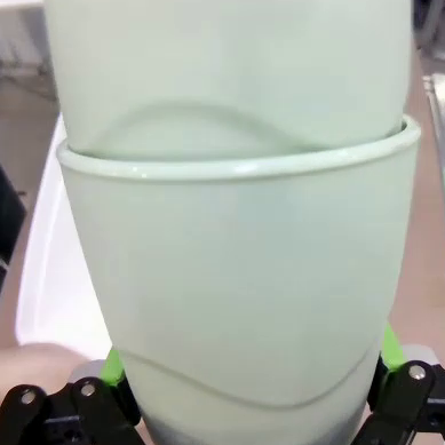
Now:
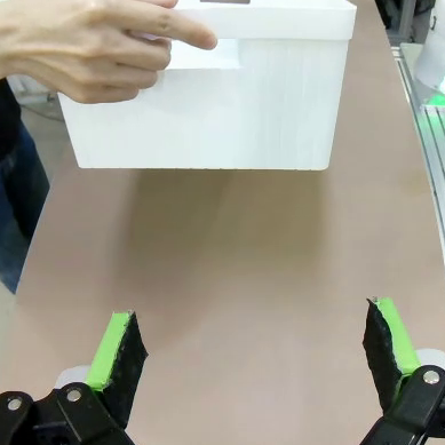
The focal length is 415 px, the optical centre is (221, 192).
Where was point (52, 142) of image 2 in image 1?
[42, 122]
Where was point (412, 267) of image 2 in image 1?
hidden
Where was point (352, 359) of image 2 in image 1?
out of view
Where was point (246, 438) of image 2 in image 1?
out of view
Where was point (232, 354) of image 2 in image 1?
out of view
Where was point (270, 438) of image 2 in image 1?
out of view
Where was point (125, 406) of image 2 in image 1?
on the gripper
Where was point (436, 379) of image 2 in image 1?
on the gripper
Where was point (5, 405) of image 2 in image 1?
on the gripper
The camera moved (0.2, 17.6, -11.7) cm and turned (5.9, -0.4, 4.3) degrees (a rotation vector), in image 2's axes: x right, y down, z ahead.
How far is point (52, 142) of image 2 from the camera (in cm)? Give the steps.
Match in image 1: (42, 122)
Lens distortion: too large to triangulate
Depth: about 199.2 cm
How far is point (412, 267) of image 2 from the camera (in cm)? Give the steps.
Match in image 1: hidden, so can't triangulate
Depth: about 51.5 cm
